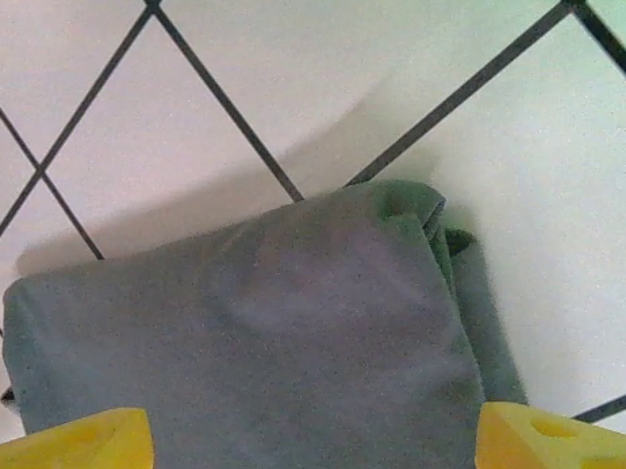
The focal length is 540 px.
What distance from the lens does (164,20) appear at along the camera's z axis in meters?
0.194

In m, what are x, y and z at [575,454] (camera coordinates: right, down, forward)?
(0.035, 0.029, 0.071)

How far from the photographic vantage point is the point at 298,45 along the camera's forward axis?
0.174 meters

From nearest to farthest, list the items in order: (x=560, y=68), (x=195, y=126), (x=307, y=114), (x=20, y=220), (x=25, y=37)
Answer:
(x=560, y=68), (x=307, y=114), (x=195, y=126), (x=25, y=37), (x=20, y=220)

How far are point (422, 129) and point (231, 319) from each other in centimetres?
9.0

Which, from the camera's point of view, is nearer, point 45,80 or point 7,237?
point 45,80

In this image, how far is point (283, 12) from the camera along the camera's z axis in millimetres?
174

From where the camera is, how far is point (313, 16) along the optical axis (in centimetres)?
17.0

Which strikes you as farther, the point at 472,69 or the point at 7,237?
the point at 7,237

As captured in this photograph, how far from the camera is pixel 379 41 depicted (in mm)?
163

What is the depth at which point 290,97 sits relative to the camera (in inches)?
7.09

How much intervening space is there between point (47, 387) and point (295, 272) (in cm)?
15.3

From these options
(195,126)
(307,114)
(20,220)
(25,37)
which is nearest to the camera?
(307,114)

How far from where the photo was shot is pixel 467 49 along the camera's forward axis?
0.500 feet

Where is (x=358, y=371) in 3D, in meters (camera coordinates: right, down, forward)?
(0.014, 0.043, 0.168)

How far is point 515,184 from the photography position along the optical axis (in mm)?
155

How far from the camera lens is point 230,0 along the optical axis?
181 mm

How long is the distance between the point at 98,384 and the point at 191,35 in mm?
151

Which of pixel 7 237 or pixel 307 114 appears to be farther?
pixel 7 237

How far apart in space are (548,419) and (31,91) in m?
0.240

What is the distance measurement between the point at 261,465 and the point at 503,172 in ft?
0.447

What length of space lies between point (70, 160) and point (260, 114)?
100 millimetres

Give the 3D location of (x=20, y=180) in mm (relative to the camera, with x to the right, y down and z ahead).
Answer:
(-140, -26, 251)
